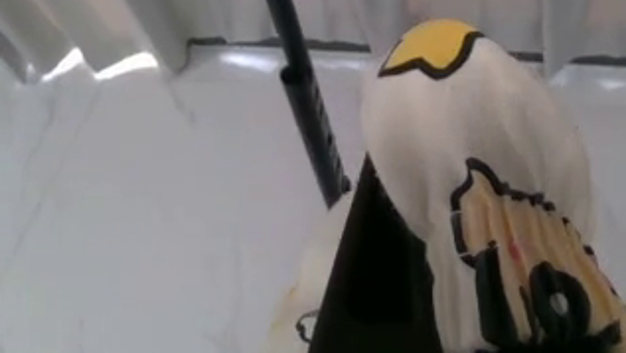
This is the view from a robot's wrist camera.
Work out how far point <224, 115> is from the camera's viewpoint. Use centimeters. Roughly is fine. Close to 155 centimeters.
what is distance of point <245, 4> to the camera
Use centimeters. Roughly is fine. Looks like 155 centimeters.
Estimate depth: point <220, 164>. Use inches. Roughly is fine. Around 58 inches.
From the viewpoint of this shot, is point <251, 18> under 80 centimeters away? No
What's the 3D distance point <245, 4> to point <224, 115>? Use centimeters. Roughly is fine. Straight line: 27 centimeters.
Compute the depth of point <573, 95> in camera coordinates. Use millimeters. The camera is 1384 millimeters from point <573, 95>.
